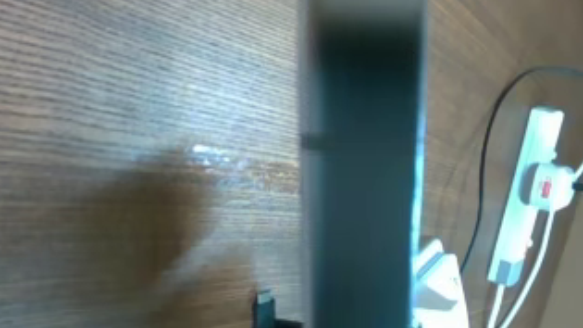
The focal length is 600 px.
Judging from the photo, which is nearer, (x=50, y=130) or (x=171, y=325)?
(x=50, y=130)

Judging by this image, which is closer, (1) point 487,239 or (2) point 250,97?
(2) point 250,97

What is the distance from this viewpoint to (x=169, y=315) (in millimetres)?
291

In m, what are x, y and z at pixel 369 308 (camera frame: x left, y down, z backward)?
(-0.007, 0.013, -0.053)

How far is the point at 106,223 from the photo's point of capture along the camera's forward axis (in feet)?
0.822

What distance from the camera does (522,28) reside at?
53.5cm

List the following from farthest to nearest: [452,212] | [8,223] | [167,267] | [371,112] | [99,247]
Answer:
1. [452,212]
2. [167,267]
3. [99,247]
4. [8,223]
5. [371,112]

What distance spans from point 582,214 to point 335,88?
0.998 meters

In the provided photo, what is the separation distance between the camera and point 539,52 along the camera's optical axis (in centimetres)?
59.0

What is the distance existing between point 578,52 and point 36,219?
0.662 meters

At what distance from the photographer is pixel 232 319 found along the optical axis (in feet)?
1.074

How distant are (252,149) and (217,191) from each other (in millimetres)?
28

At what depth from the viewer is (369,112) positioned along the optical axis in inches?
1.91

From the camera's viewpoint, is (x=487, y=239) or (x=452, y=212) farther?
(x=487, y=239)

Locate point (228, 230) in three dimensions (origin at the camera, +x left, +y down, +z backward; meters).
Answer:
(0.030, 0.033, -0.306)

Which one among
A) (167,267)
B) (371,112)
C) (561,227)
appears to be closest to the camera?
(371,112)

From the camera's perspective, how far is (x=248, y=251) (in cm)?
32.1

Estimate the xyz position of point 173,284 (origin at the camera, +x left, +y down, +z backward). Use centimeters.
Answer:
(5.4, 5.6, -28.7)

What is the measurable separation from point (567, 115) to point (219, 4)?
23.83 inches

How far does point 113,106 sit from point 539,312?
853mm

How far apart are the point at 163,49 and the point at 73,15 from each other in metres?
0.039

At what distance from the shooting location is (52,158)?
0.741ft

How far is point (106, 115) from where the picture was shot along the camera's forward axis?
0.238 m
